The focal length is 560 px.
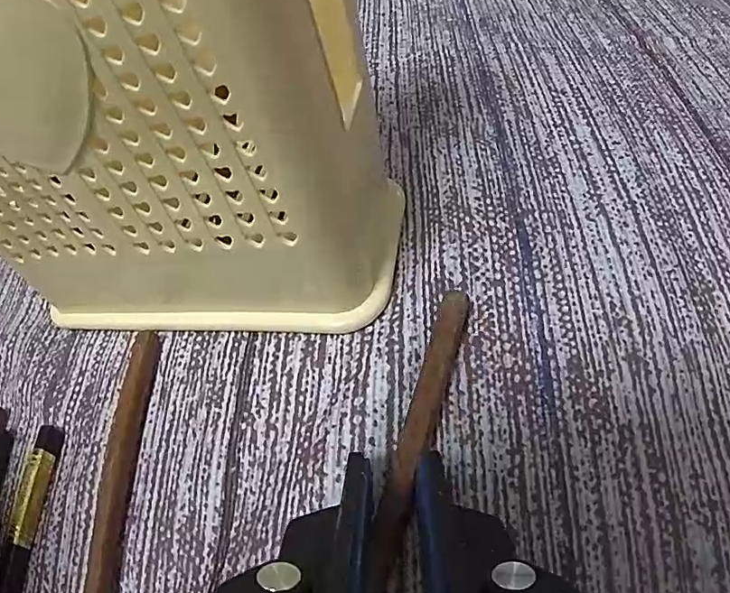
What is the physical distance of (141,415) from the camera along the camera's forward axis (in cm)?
15.6

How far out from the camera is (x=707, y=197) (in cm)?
15.6

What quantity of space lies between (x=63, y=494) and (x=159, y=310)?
0.066 metres

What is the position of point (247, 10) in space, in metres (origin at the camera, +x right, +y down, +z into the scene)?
(-0.020, -0.049, 0.084)

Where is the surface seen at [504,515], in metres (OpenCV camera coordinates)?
(0.032, 0.050, 0.117)

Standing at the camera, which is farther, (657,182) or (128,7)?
(657,182)

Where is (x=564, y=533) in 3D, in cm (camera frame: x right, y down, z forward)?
(4.4, 5.3, 11.0)

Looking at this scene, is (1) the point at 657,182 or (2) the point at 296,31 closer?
(2) the point at 296,31

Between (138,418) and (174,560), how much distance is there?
1.82 inches

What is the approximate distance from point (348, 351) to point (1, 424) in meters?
0.128

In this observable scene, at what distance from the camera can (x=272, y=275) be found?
146 mm

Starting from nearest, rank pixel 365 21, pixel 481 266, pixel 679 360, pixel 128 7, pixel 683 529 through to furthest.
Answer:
pixel 128 7 < pixel 683 529 < pixel 679 360 < pixel 481 266 < pixel 365 21

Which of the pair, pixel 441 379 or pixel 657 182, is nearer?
pixel 441 379

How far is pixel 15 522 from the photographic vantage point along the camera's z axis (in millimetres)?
136

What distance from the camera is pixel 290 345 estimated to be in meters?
0.160

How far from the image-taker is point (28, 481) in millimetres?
144

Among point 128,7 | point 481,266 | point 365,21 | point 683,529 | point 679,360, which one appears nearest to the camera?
point 128,7

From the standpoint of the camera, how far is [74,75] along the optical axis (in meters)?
0.094

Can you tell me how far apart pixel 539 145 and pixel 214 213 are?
4.79 inches

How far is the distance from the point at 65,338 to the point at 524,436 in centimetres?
16.1

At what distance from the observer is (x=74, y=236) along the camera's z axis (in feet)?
0.476

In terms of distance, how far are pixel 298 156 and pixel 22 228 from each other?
0.321 ft

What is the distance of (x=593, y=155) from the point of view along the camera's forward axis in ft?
0.592
